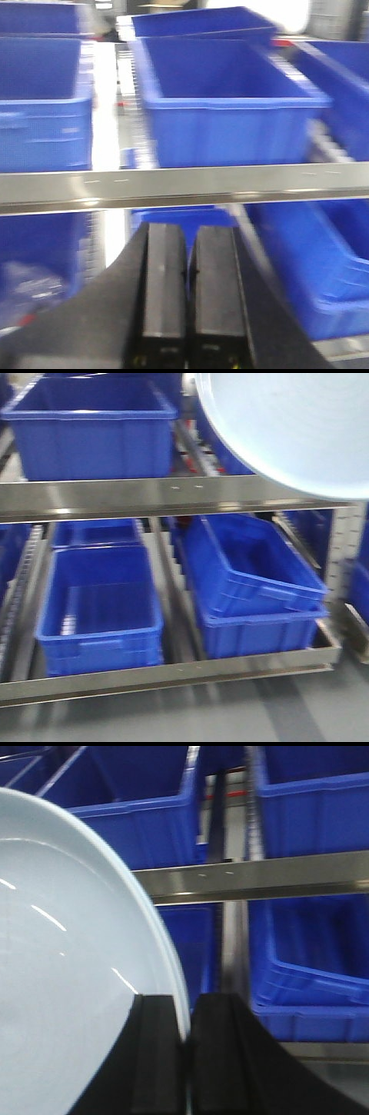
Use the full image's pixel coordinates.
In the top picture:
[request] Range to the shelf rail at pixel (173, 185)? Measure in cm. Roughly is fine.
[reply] 75 cm.
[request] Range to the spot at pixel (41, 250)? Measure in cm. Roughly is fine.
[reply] 123 cm.
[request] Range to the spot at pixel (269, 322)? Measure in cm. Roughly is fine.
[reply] 8 cm.
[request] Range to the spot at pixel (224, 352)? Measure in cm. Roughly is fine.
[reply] 8 cm.
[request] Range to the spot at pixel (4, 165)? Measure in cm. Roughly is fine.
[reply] 69 cm.
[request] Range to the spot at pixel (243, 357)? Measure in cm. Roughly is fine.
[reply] 7 cm.
